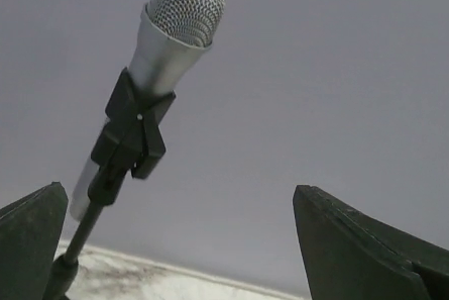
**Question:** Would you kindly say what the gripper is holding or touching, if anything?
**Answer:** The gripper does not appear to be holding or touching anything.

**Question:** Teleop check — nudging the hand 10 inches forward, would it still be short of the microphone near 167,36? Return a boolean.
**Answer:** False

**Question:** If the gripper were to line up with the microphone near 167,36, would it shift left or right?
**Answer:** Left

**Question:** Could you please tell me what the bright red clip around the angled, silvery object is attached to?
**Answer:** The clip is actually black, not red, and it is attached to a dark stand.

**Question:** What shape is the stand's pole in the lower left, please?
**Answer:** Thin, straight rod

